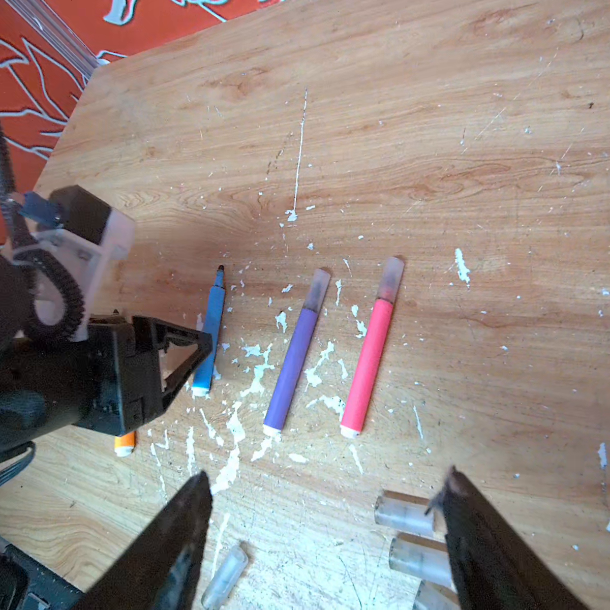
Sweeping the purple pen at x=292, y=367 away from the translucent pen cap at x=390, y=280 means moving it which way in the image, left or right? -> left
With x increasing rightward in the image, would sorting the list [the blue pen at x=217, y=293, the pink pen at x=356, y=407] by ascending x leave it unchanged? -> yes
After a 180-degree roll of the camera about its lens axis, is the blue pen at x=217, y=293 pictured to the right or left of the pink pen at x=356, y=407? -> right
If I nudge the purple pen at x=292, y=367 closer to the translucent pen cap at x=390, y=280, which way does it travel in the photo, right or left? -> right
